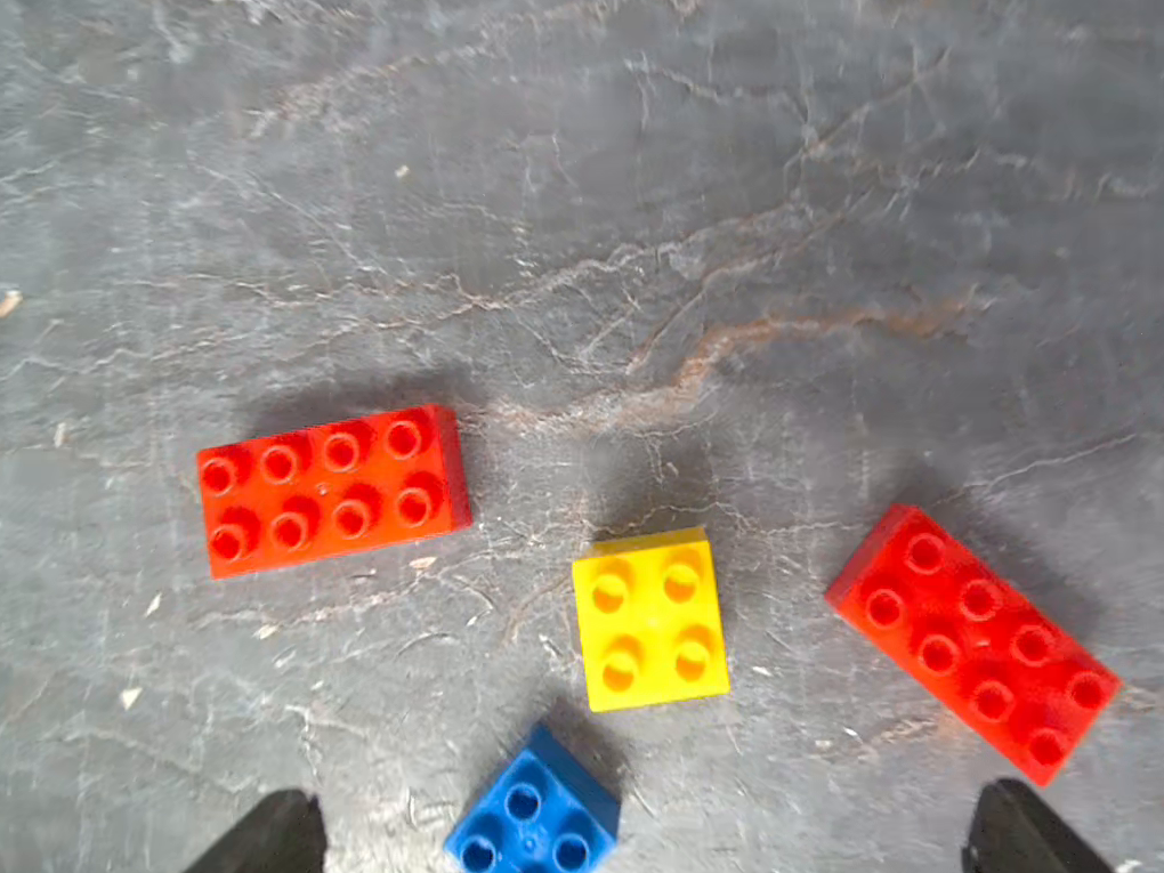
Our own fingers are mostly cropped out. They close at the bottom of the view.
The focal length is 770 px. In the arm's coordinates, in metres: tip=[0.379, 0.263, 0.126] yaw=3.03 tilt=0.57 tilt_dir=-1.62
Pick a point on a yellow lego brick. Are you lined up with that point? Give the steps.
Yellow lego brick: at (651, 613)
Spot straight below the gripper: (664, 699)
Offset right in the picture ≈ -0.003 m
Offset up in the picture ≈ 0.018 m
Picture right, in the arm's axes = (cos(yaw), sin(yaw)) = (cos(3.03), sin(3.03)) = (-0.994, 0.111)
Picture up, in the arm's axes = (-sin(yaw), cos(yaw)) = (-0.111, -0.994)
Move = offset right × picture right + offset up × picture up = -0.003 × (-0.994, 0.111) + 0.018 × (-0.111, -0.994) = (0.001, -0.018) m
Target = tip + move = (0.379, 0.263) + (0.001, -0.018) = (0.380, 0.245) m
Length of the move = √(0.001² + (-0.018)²) = 0.018 m
Lined up (within 0.02 m)? 0.018 < 0.02, so yes
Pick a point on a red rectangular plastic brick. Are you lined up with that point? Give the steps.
Red rectangular plastic brick: at (939, 613)
Spot straight below the gripper: (664, 699)
Offset right in the picture ≈ 0.069 m
Offset up in the picture ≈ 0.017 m
Picture right, in the arm's axes = (cos(yaw), sin(yaw)) = (cos(3.03), sin(3.03)) = (-0.994, 0.111)
Picture up, in the arm's axes = (-sin(yaw), cos(yaw)) = (-0.111, -0.994)
Move = offset right × picture right + offset up × picture up = 0.069 × (-0.994, 0.111) + 0.017 × (-0.111, -0.994) = (-0.070, -0.009) m
Target = tip + move = (0.379, 0.263) + (-0.070, -0.009) = (0.309, 0.254) m
Length of the move = √((-0.070)² + (-0.009)²) = 0.071 m
Lined up (within 0.02 m)? 0.071 ≥ 0.02, so no
